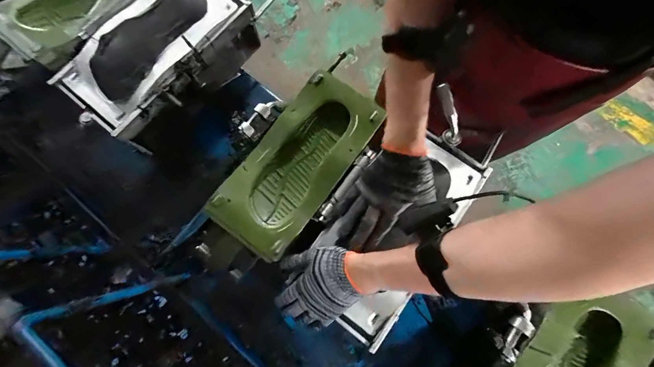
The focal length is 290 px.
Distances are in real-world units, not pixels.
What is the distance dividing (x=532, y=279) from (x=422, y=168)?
0.741ft

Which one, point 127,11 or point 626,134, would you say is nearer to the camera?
point 127,11

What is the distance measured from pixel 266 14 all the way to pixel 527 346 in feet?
5.53

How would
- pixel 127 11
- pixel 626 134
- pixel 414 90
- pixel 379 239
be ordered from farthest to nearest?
pixel 626 134 → pixel 127 11 → pixel 379 239 → pixel 414 90

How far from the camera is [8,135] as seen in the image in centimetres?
80.1

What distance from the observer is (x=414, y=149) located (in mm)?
445

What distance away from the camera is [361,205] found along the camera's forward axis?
482mm

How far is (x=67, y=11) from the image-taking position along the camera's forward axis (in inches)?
25.18

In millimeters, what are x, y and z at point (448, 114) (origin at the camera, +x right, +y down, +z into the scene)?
(229, -129, 544)

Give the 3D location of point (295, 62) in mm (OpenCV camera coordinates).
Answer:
(-174, -667, 1588)

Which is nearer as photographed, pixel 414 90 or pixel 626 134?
pixel 414 90

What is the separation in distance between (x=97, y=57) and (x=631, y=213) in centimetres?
81.8

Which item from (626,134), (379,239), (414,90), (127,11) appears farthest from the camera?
(626,134)

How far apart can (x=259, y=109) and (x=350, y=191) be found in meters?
0.23

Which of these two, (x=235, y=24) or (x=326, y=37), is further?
(x=326, y=37)

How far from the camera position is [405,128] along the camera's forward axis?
0.44m

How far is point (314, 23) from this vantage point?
161.2 cm

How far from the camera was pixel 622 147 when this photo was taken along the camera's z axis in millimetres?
1502

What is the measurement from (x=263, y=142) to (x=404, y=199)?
0.929 feet

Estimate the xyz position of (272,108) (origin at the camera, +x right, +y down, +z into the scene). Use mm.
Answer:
(-106, -145, 557)

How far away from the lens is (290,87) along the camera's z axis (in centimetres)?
157.2

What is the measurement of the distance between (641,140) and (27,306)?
3.13m

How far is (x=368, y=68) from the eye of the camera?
154.1 centimetres
